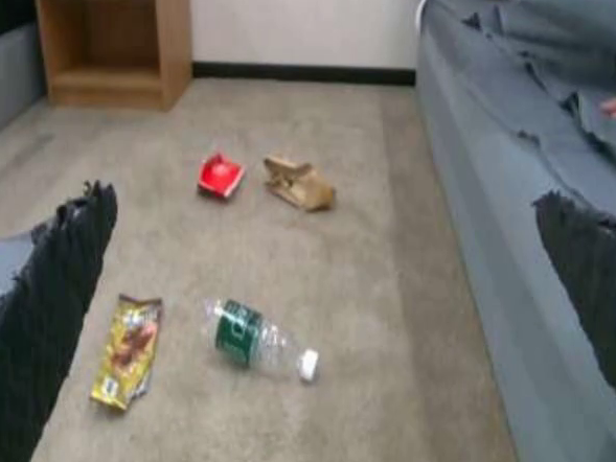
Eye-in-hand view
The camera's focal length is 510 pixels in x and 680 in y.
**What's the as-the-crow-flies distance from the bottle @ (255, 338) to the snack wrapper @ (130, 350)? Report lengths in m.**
0.201 metres

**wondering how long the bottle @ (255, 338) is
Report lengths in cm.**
21.2 centimetres

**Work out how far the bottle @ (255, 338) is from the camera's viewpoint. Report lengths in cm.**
73.7 centimetres

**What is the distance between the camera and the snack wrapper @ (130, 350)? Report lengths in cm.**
78.0 centimetres

